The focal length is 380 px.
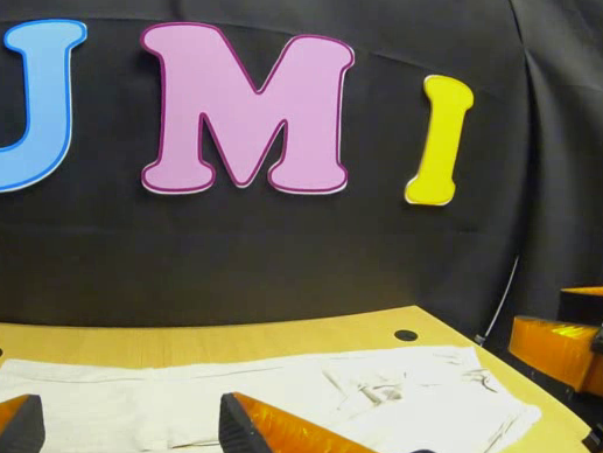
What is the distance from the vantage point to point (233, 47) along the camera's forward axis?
482 mm

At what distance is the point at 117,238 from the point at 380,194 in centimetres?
46.3

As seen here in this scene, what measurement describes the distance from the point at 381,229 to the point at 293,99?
1.016ft

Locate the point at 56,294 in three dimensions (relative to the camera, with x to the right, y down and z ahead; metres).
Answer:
(-0.411, 0.139, 0.527)

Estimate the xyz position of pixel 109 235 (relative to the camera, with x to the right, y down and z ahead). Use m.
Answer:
(-0.294, 0.015, 0.516)

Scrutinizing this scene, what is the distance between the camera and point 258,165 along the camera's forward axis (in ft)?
1.826

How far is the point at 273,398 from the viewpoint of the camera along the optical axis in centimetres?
50.4

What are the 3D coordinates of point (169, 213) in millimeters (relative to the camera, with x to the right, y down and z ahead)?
(-199, -24, 539)

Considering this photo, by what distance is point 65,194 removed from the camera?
0.462 metres

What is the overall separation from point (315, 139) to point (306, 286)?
0.990ft

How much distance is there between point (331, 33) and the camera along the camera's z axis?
0.543 m

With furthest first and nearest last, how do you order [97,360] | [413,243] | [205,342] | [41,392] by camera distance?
[413,243], [205,342], [97,360], [41,392]

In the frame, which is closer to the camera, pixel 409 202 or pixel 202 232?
pixel 202 232

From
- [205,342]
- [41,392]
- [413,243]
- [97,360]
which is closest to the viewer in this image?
[41,392]

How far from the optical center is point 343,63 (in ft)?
1.855

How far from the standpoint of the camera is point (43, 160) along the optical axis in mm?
422

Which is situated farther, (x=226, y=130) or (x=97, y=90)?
(x=226, y=130)

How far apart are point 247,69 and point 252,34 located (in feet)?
0.213

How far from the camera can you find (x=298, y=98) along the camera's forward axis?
547mm

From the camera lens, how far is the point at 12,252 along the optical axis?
463 mm

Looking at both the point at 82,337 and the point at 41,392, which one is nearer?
the point at 41,392

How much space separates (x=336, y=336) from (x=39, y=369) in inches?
21.77

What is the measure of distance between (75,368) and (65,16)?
616 millimetres
